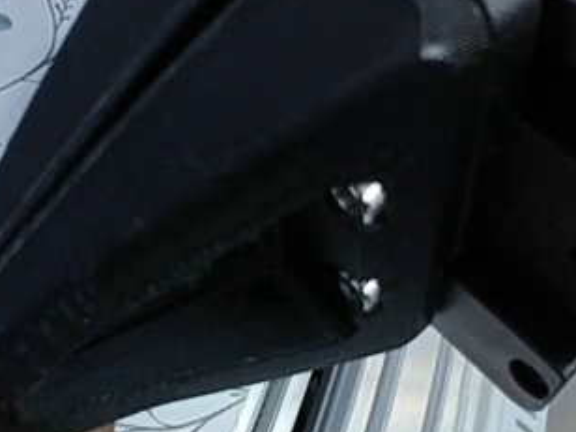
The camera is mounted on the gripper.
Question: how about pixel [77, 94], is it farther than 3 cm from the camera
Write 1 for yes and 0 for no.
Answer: 1

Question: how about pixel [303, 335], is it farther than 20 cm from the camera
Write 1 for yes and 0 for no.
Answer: 0

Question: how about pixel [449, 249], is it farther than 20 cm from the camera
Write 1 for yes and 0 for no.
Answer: 0

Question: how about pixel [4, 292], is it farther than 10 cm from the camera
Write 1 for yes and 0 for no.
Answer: 0

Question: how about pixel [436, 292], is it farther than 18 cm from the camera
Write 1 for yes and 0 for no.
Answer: 0

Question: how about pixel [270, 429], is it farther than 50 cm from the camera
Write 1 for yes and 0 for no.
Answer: 0

